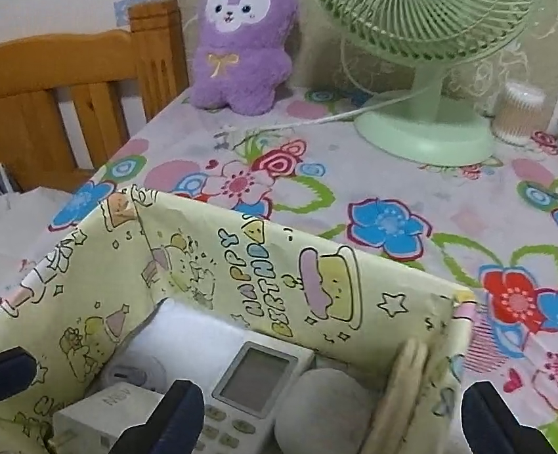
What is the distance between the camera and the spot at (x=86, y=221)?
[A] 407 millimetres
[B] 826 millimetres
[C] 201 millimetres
[C] 201 millimetres
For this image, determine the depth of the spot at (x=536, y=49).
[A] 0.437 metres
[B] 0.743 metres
[A] 0.437 metres
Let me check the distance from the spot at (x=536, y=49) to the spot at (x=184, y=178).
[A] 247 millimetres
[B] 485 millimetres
[B] 485 millimetres
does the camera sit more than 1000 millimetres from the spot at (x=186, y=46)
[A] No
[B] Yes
[A] No
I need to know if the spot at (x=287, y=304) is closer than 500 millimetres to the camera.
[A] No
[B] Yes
[B] Yes
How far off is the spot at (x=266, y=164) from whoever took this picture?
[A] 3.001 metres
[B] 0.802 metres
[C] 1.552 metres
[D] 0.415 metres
[D] 0.415 metres
